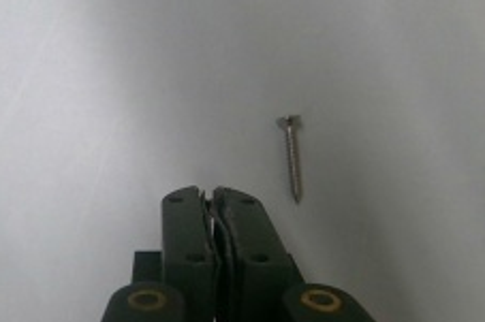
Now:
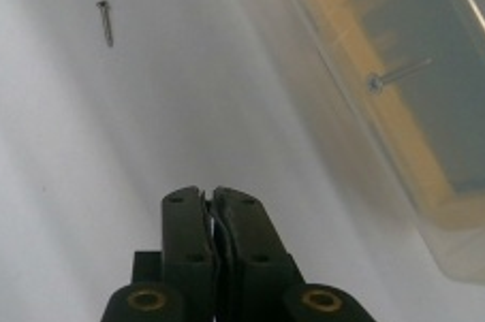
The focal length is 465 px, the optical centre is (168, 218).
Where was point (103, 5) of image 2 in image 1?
[290, 123]
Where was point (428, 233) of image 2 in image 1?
out of view
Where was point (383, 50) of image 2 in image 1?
out of view
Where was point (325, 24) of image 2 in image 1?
out of view
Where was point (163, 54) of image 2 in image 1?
[404, 221]
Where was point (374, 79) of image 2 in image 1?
out of view
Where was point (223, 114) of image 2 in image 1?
out of view
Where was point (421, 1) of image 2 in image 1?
out of view
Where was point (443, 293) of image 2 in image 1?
out of view
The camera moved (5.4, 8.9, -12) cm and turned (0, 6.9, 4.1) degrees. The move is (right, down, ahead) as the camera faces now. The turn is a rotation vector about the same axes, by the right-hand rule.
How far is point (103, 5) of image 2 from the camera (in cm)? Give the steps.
Same point in image 1: (290, 123)
Lens distortion: small
With the camera's turn undone = (290, 123) rotated by (0, -6.9, -4.1) degrees = (225, 119)
Parallax in x = 225 - 103 = 122 px
Pixels from centre = 225 - 168 = 57 px
Depth = (focal length * move right - pixels from centre * move ahead) / parallax = (465 * 5.4 - 57 * (-12)) / 122 = (2511 - (-684)) / 122 = 3195 / 122 = 26.2 cm
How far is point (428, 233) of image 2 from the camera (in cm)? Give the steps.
Same point in image 1: out of view, so can't triangulate
Depth ~ 27.4 cm
